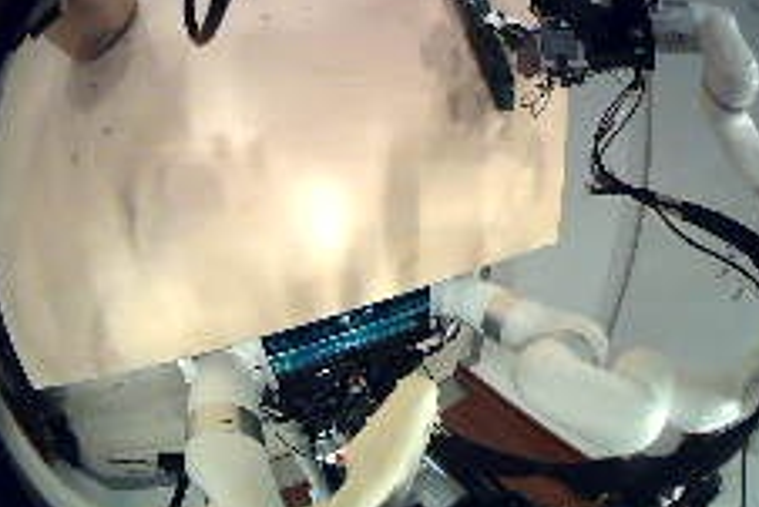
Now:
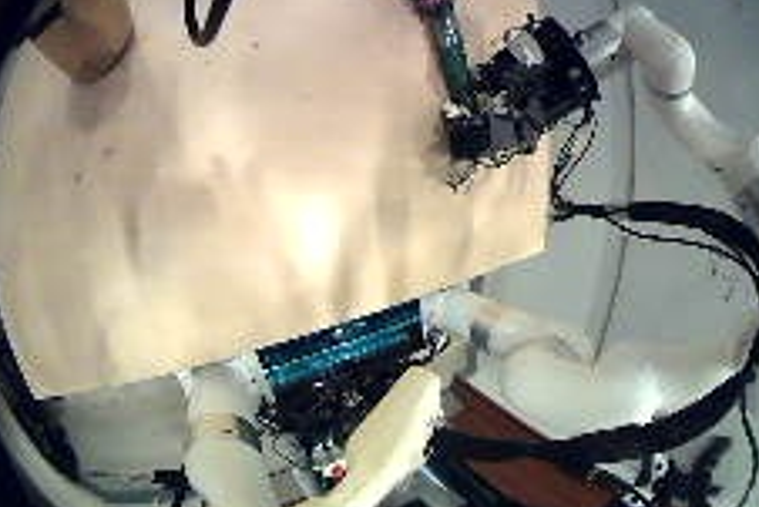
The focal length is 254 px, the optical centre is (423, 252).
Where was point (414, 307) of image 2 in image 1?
[425, 294]
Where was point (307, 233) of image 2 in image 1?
[315, 215]
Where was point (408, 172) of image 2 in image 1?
[423, 152]
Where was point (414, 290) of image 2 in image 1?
[425, 277]
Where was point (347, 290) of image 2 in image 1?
[355, 276]
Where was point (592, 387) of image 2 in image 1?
[606, 394]
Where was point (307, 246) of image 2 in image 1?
[314, 230]
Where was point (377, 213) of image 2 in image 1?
[389, 195]
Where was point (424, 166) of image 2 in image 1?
[442, 144]
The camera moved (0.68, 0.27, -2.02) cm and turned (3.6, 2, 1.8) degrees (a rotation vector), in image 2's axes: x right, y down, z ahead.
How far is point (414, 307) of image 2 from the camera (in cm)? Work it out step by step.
Same point in image 1: (425, 294)
Lens distortion: small
Corrected for the turn = (425, 294) rotated by (-3.6, -2, -1.8) degrees = (418, 311)
Shift in x = 418 - 414 = 4 px, too small to triangulate
Depth by eye ~ 50.9 cm
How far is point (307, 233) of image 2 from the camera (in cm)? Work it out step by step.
Same point in image 1: (315, 215)
Lens distortion: small
Corrected for the turn = (315, 215) rotated by (-3.6, -2, -1.8) degrees = (304, 234)
Shift in x = 304 - 307 = -3 px, too small to triangulate
Depth by eye ~ 31.6 cm
